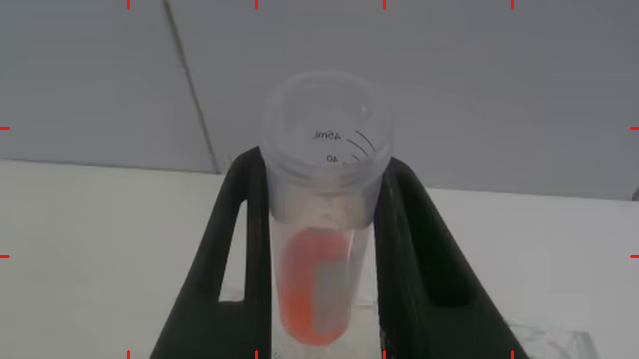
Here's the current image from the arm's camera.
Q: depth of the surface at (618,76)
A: 338 mm
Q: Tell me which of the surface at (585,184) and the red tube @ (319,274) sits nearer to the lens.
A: the red tube @ (319,274)
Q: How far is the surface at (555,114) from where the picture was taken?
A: 366 mm
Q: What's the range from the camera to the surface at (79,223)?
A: 445 mm
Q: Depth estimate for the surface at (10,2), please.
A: 361 mm
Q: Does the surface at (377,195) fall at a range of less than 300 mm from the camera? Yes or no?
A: yes
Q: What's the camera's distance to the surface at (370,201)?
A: 117 mm
